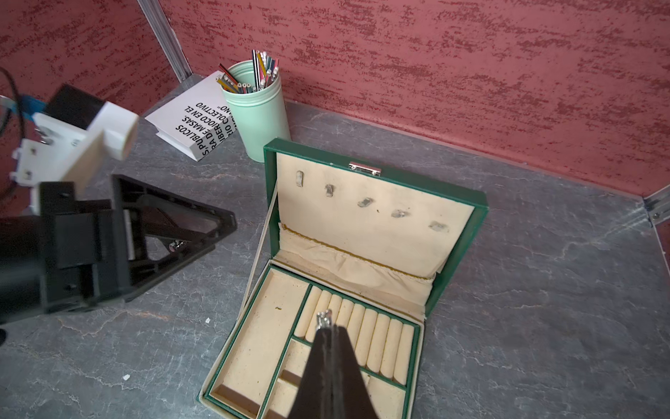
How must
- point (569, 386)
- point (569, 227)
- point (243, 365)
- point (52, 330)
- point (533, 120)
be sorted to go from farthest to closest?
point (533, 120), point (569, 227), point (52, 330), point (569, 386), point (243, 365)

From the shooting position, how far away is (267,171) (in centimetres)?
28.4

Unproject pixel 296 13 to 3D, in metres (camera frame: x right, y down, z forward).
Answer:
(-0.082, -0.382, 0.495)

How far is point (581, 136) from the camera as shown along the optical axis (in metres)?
0.47

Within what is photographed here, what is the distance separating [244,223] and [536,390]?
0.49 metres

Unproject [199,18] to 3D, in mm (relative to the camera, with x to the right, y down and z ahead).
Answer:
(-343, -451, 591)

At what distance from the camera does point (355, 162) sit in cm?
24.6

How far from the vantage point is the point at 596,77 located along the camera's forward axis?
0.40 m

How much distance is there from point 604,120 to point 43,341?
3.192ft

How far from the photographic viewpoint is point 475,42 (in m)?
0.42

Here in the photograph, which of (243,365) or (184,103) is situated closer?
(243,365)

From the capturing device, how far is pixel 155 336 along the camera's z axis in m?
0.36

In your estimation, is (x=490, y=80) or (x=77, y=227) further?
(x=490, y=80)

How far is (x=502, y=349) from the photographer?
353mm

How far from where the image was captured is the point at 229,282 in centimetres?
39.7

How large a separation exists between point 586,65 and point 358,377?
22.55 inches

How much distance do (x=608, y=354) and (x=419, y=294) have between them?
287mm
